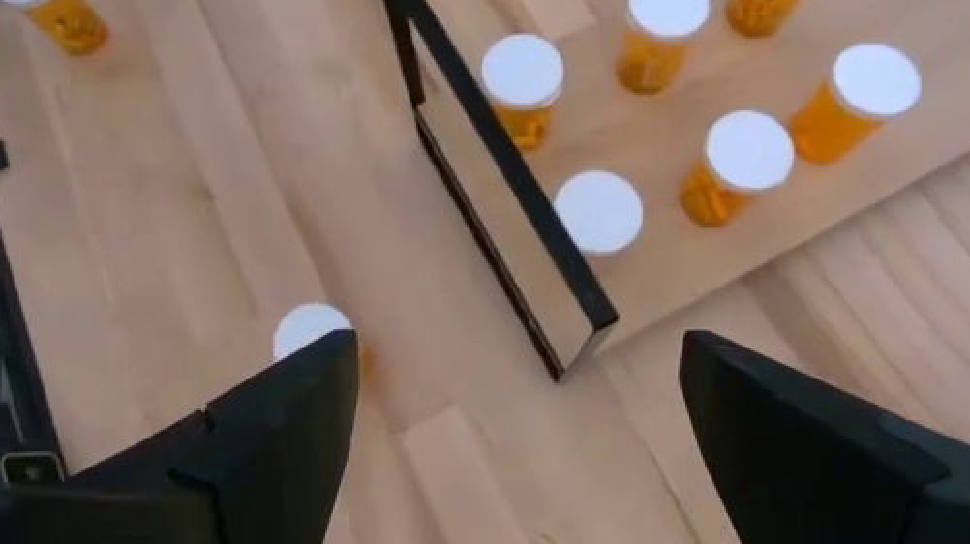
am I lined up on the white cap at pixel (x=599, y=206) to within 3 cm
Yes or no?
no

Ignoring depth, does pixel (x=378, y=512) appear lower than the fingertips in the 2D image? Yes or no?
yes

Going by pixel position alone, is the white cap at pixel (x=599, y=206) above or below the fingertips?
above

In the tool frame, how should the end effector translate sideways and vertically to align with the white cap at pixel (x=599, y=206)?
right by 5.6 cm, then down by 3.9 cm

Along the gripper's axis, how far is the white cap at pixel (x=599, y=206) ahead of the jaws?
21.3 cm

